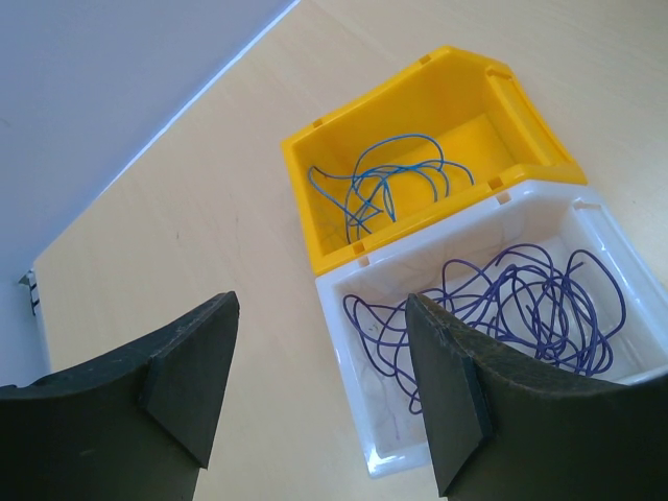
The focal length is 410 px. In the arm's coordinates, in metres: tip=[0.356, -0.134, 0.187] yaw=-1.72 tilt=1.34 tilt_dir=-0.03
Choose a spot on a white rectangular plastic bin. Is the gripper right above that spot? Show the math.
White rectangular plastic bin: pixel (565, 218)
Going straight down, the gripper lands at: (433, 367)
Gap right in the image ≈ 0.100 m
Gap up in the image ≈ 0.078 m
Image right, in the arm's axes = (cos(yaw), sin(yaw)) = (cos(-1.72), sin(-1.72)) = (-0.149, -0.989)
Image up, in the arm's axes = (-sin(yaw), cos(yaw)) = (0.989, -0.149)
Move = gap right · image right + gap up · image up = 0.100 · (-0.149, -0.989) + 0.078 · (0.989, -0.149) = (0.062, -0.111) m
Goal = tip + move = (0.356, -0.134) + (0.062, -0.111) = (0.418, -0.245) m
Length of the move = √(0.062² + (-0.111)²) = 0.127 m
Lined up (within 0.02 m)? 0.127 ≥ 0.02, so no
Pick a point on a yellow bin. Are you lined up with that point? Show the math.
Yellow bin: pixel (460, 98)
Going straight down, the gripper lands at: (433, 367)
Gap right in the image ≈ 0.051 m
Gap up in the image ≈ 0.193 m
Image right, in the arm's axes = (cos(yaw), sin(yaw)) = (cos(-1.72), sin(-1.72)) = (-0.149, -0.989)
Image up, in the arm's axes = (-sin(yaw), cos(yaw)) = (0.989, -0.149)
Move = gap right · image right + gap up · image up = 0.051 · (-0.149, -0.989) + 0.193 · (0.989, -0.149) = (0.183, -0.079) m
Goal = tip + move = (0.356, -0.134) + (0.183, -0.079) = (0.539, -0.213) m
Length of the move = √(0.183² + (-0.079)²) = 0.199 m
Lined up (within 0.02 m)? 0.199 ≥ 0.02, so no
